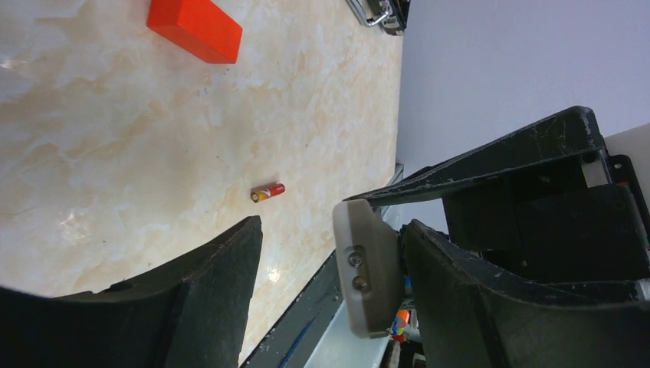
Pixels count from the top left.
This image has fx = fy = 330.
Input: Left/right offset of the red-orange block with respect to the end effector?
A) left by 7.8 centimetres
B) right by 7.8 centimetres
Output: A
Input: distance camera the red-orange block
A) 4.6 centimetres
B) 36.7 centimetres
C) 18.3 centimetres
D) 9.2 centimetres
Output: C
